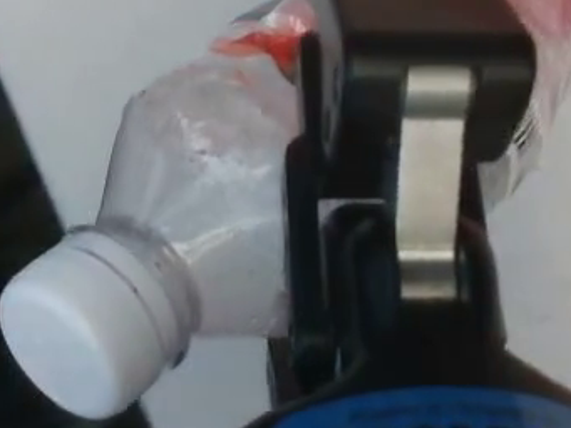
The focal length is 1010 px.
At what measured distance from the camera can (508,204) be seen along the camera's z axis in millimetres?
538

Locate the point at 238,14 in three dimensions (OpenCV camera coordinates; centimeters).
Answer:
(-2.4, -10.3, 52.9)

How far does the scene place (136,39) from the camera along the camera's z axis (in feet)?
1.82

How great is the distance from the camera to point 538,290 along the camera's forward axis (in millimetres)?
556

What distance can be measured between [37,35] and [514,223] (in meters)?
0.28

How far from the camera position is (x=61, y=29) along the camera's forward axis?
0.56 meters

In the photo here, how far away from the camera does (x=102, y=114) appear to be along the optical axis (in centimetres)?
58.3

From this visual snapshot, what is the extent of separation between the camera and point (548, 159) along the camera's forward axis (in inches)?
20.48

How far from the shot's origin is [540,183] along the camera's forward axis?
20.75 inches

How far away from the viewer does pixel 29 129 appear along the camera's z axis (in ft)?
1.98

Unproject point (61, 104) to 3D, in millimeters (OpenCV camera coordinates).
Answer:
(-131, -64, 588)

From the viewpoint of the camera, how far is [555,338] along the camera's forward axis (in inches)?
22.31

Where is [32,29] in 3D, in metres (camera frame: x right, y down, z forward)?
(-0.143, -0.105, 0.571)
